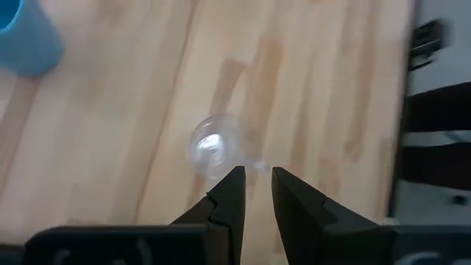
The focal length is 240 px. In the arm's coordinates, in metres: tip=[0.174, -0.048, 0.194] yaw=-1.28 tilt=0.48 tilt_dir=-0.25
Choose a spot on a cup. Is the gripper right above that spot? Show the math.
Cup: at (214, 148)
Spot straight below the gripper: (204, 159)
Error right in the picture ≈ 0.014 m
Error up in the picture ≈ 0.015 m
Picture right, in the arm's axes = (cos(yaw), sin(yaw)) = (cos(-1.28), sin(-1.28)) = (0.287, -0.958)
Picture up, in the arm's axes = (-sin(yaw), cos(yaw)) = (0.958, 0.287)
Move = error right · picture right + error up · picture up = 0.014 · (0.287, -0.958) + 0.015 · (0.958, 0.287) = (0.018, -0.009) m
New position = tip + move = (0.174, -0.048) + (0.018, -0.009) = (0.192, -0.057) m
Distance to move = √(0.018² + (-0.009)²) = 0.02012 m
Lined up (within 0.02 m)? 0.02012 ≥ 0.02, so no
